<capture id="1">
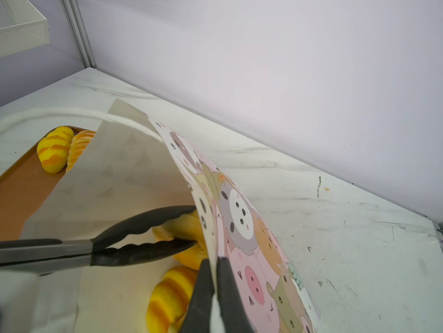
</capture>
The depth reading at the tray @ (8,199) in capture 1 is 32.5 cm.
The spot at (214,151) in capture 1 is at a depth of 49.8 cm.
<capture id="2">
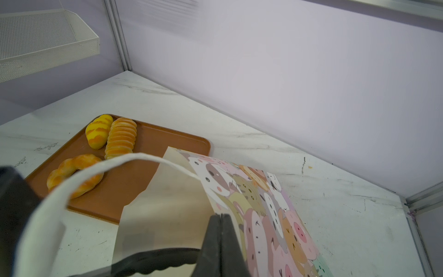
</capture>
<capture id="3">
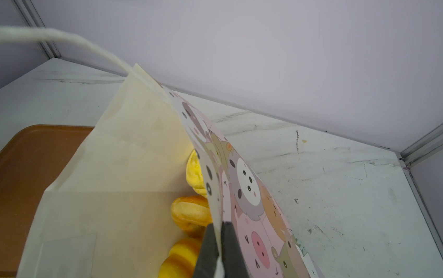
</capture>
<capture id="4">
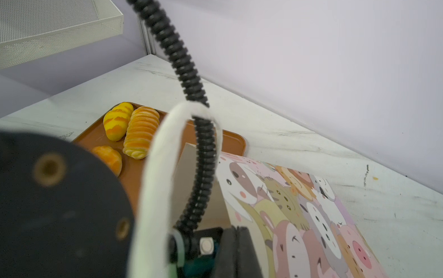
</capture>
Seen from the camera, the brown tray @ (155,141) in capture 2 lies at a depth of 47.4 cm.
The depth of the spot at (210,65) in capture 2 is 55.2 cm.
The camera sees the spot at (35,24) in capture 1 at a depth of 37.6 cm.
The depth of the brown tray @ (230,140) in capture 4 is 48.9 cm.
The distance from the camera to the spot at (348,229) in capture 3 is 36.6 cm.
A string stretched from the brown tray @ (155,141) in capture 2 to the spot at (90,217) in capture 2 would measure 22.0 cm.
